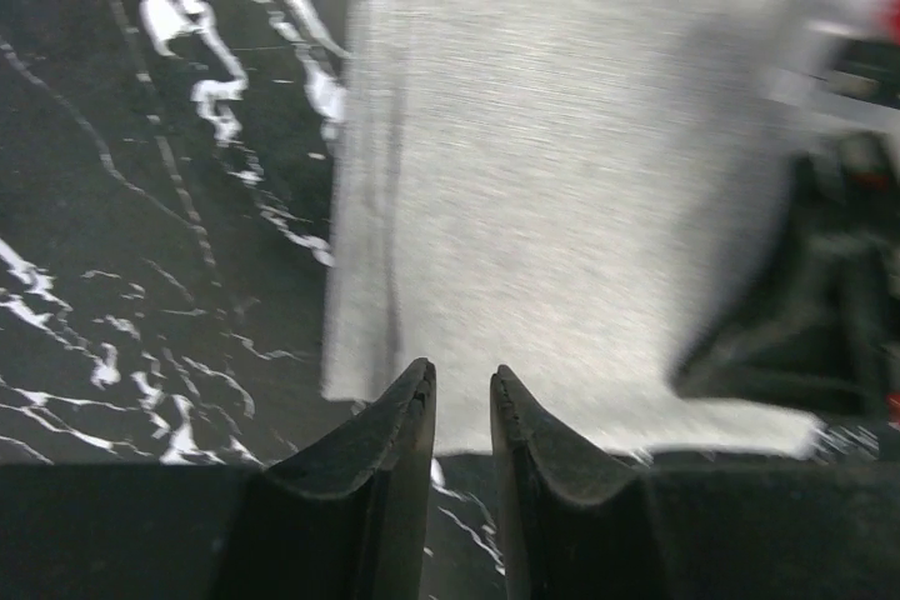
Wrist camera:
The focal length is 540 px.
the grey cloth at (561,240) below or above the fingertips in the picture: above
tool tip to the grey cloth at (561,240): 4.2 in
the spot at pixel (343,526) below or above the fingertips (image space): below
